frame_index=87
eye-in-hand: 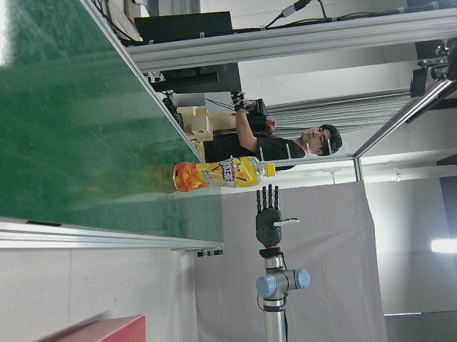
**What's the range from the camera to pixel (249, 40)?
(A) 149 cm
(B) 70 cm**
(B)

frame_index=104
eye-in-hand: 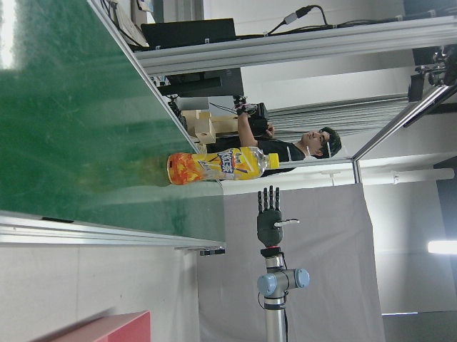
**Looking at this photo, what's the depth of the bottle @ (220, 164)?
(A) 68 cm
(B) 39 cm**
(A)

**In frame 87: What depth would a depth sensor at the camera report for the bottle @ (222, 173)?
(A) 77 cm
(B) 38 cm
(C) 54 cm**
(A)

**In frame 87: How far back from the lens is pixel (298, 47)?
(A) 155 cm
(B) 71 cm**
(B)

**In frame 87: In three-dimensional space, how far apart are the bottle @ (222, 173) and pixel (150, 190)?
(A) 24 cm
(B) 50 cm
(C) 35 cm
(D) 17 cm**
(A)

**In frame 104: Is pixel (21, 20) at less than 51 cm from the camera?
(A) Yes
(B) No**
(A)

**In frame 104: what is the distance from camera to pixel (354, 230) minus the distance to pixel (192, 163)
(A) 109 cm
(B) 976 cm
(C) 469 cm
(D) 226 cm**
(A)

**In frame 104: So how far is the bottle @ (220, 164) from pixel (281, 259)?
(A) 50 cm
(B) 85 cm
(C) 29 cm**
(B)

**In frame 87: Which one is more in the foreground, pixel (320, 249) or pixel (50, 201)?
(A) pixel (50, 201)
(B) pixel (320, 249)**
(A)

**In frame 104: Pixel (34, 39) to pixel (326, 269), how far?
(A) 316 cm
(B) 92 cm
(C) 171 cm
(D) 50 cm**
(C)

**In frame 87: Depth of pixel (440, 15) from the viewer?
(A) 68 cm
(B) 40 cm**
(A)

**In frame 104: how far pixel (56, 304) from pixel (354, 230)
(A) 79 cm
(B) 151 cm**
(B)

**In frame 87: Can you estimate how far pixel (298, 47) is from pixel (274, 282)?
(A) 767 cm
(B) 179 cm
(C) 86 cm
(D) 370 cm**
(C)

